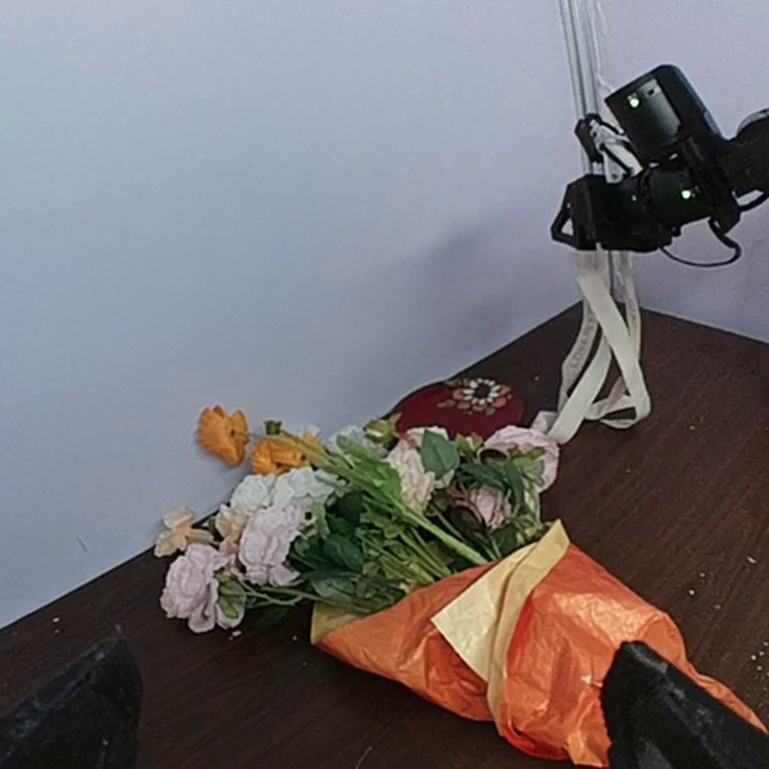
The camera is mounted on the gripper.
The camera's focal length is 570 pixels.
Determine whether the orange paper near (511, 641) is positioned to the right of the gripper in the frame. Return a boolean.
true

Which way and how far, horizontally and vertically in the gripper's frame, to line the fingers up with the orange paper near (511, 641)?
8.7 centimeters right, 19.0 centimeters down

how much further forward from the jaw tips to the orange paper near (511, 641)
16.7 centimeters

